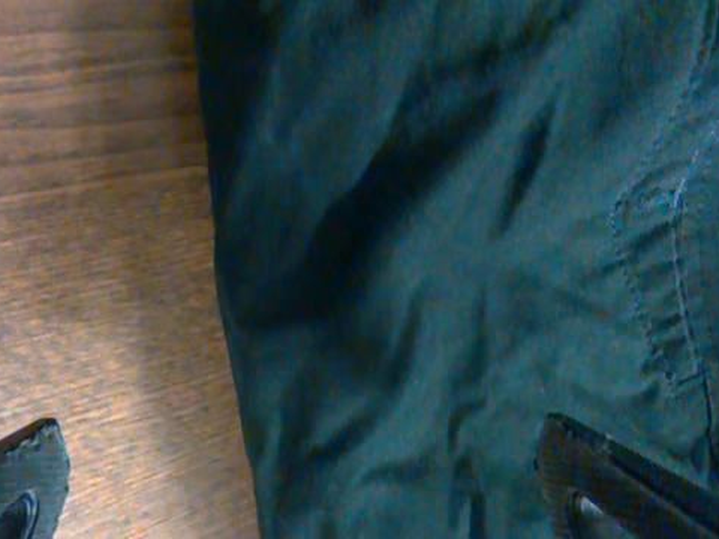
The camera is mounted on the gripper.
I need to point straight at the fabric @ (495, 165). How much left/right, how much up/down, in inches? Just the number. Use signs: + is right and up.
(2.4, 1.4)
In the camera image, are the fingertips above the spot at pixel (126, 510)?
yes
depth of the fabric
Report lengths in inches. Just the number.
6.1
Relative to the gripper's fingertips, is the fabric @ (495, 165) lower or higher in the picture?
higher
